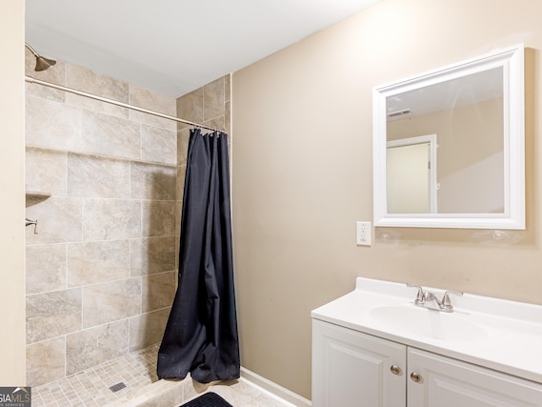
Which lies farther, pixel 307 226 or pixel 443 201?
pixel 307 226

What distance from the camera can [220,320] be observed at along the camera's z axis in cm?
208

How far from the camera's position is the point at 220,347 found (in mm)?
2073

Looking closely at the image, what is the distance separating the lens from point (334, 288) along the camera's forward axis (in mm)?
1661

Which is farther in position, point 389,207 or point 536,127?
point 389,207

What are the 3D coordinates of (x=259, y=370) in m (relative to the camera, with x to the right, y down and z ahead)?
(-0.08, 1.19, 2.03)

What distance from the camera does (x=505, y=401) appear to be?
2.72 feet

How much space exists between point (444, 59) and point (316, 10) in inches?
28.5

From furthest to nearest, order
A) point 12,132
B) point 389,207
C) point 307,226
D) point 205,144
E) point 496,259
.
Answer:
point 205,144, point 307,226, point 389,207, point 496,259, point 12,132

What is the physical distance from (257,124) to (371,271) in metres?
1.26

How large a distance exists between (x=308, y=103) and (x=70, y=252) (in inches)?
78.8

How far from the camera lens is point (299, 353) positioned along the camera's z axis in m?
1.80

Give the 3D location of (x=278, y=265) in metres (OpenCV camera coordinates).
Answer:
(0.05, 0.42, 1.94)

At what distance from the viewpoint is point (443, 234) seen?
1.31 meters

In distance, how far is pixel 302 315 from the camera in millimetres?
1803

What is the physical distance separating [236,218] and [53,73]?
1.67 meters

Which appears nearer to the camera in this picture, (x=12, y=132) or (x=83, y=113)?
(x=12, y=132)

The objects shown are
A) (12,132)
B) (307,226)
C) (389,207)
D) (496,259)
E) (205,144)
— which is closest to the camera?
(12,132)

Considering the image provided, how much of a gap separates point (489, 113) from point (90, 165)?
2546 mm

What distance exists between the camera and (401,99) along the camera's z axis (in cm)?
143

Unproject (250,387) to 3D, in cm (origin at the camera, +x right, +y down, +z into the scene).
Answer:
(-14, 130, 201)

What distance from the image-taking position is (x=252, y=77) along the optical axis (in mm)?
2112

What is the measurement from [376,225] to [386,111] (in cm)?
59
